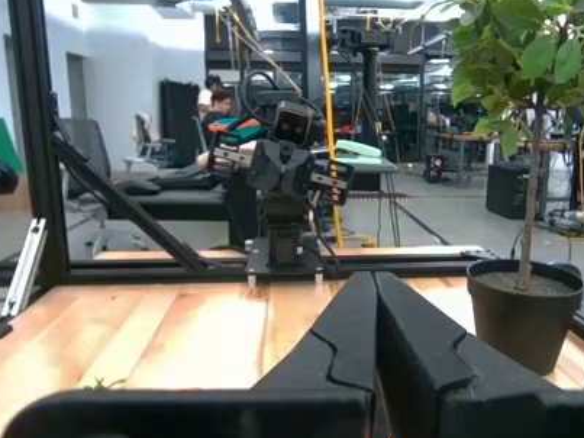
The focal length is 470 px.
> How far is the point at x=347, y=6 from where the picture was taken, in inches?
About 204.3 inches.
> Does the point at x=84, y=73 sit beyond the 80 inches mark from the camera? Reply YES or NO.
YES.
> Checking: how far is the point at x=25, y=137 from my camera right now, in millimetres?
About 677 millimetres.
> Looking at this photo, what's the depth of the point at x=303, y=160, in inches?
About 24.0 inches.
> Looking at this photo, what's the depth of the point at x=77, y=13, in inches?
About 190.2 inches.
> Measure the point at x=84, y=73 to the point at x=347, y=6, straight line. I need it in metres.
About 2.865 metres.
